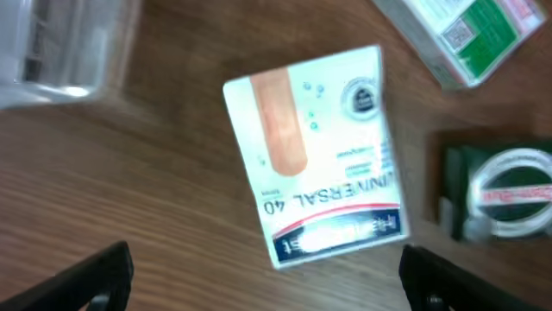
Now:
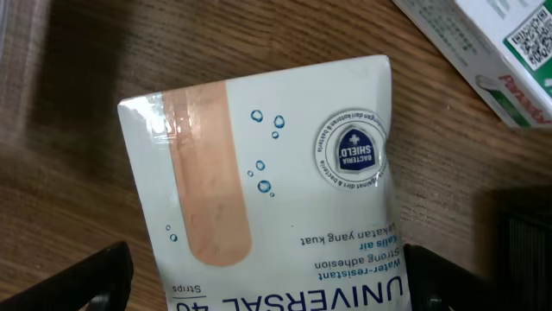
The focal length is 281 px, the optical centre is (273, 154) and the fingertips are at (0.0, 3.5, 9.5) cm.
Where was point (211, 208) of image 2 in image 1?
[284, 142]
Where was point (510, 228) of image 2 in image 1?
[448, 155]
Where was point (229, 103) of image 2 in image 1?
[290, 79]
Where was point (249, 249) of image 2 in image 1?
[306, 163]
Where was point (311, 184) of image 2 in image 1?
[340, 121]
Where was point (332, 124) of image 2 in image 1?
[349, 87]
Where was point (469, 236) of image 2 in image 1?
[422, 161]
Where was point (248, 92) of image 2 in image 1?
[301, 73]
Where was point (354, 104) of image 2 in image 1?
[361, 75]
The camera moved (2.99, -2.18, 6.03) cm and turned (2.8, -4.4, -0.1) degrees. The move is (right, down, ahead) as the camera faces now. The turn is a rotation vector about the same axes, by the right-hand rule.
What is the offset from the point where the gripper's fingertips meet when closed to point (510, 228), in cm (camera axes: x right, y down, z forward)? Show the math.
In image 1: (448, 155)
Lens distortion: small
With the camera's turn undone = (448, 155) rotated by (-2.8, 4.4, 0.1) degrees = (480, 170)
Disparity in y = 170 - 228 = -58 px
Pixels from centre = 170 - 154 = 16 px
Depth = (focal length * move down - pixels from centre * move ahead) / disparity = (281 * (-2.18) - 16 * 6.03) / (-58) = (-612.58 - 96.48) / (-58) = -709.06 / (-58) = 12.2 cm
Right of the camera = (x - centre x) * depth / focal length = (510 - 273) * 12.2 / 281 = 10.3 cm
Down from the camera = (y - centre y) * depth / focal length = (228 - 154) * 12.2 / 281 = 3.2 cm
Offset = (right, down, depth) - fingertips = (10.3, 3.2, 12.2) - (0.0, 3.5, 9.5) = (10.3, -0.3, 2.7) cm
Between the fingers? no
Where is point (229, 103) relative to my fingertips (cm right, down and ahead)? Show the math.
In image 1: (290, 79)
Lens distortion: small
With the camera's turn undone = (290, 79) rotated by (-2.8, 4.4, 0.1) degrees = (312, 93)
Disparity in x = 312 - 229 = 83 px
Pixels from centre = 312 - 273 = 39 px
Depth = (focal length * move right - pixels from centre * move ahead) / disparity = (281 * 2.99 - 39 * 6.03) / 83 = (840.19 - 235.17) / 83 = 605.02 / 83 = 7.3 cm
Right of the camera = (x - centre x) * depth / focal length = (229 - 273) * 7.3 / 281 = -1.1 cm
Down from the camera = (y - centre y) * depth / focal length = (103 - 154) * 7.3 / 281 = -1.3 cm
Offset = (right, down, depth) - fingertips = (-1.1, -1.3, 7.3) - (0.0, 3.5, 9.5) = (-1.1, -4.8, -2.2) cm
Between the fingers? no
